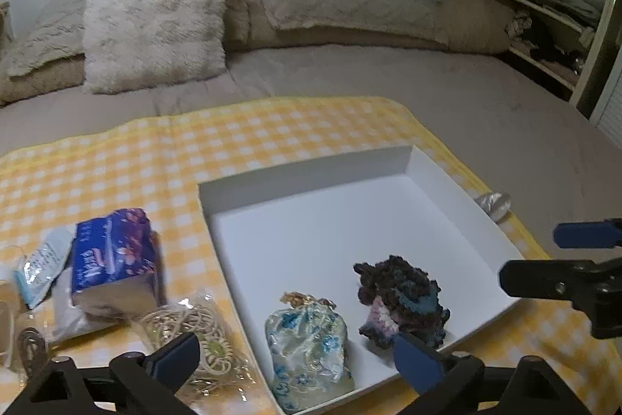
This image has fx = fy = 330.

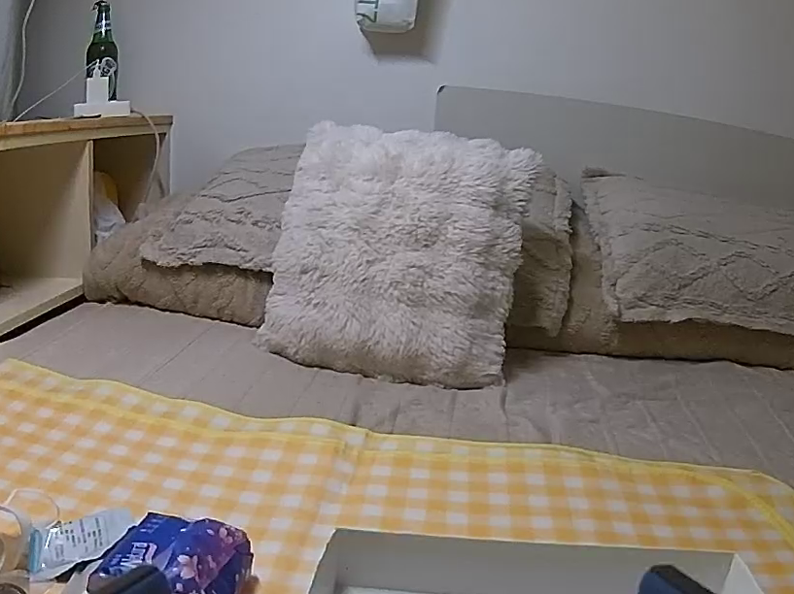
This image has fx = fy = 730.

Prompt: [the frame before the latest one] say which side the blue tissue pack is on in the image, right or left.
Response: left

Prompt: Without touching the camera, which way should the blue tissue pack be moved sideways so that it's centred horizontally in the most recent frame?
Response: right

